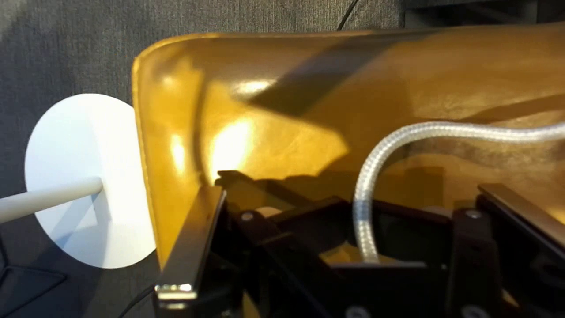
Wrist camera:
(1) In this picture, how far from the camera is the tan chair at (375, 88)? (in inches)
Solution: approximately 6.2 inches
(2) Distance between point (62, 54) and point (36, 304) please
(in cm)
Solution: approximately 99.0 centimeters
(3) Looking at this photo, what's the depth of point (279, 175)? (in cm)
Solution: approximately 17.3 centimeters
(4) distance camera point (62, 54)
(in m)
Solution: approximately 1.102 meters
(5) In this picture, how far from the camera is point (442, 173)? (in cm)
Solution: approximately 15.7 centimeters
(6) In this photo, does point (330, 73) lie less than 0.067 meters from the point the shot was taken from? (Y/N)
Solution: N
